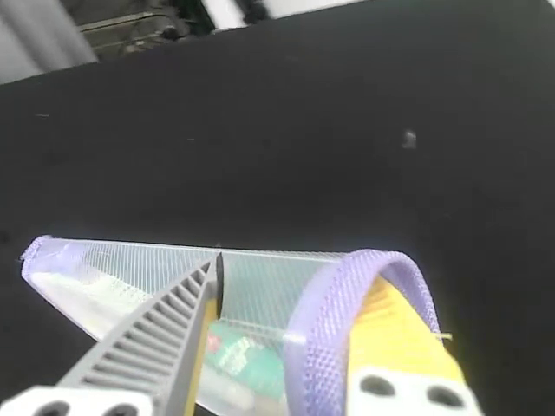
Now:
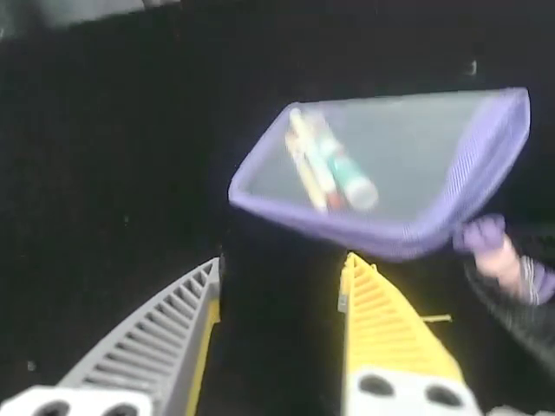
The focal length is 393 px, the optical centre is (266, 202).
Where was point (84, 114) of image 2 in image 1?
out of view
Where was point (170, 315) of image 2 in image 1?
on the gripper
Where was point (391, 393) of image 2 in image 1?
on the gripper
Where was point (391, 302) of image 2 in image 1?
on the gripper
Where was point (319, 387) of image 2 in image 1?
out of view
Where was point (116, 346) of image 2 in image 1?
on the gripper
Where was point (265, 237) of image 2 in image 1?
hidden
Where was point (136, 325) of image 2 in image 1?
on the gripper
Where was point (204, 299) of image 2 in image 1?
on the gripper
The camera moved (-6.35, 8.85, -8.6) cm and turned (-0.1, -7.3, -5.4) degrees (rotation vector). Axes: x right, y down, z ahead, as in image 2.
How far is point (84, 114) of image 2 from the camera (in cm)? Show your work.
Match in image 1: out of view, so can't triangulate
Depth ~ 39.1 cm
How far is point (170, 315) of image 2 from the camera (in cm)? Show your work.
Match in image 1: it moves with the camera, so can't triangulate
Depth ~ 10.3 cm
